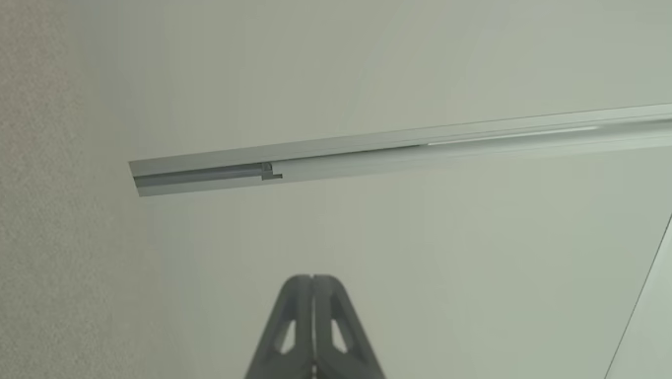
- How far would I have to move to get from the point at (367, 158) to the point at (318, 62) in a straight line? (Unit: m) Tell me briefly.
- Measured point to point, the point at (367, 158) and the point at (318, 62) are 0.15 metres apart.
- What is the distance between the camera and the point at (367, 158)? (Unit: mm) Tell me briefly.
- The distance between the lens and the point at (367, 158) is 703 millimetres.
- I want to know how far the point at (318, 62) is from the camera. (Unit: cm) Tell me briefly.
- Seen from the camera, the point at (318, 62) lies at a depth of 62 centimetres.
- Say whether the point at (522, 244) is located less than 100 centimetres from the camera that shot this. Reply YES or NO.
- YES.
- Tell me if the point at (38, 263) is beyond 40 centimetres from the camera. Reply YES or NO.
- NO.
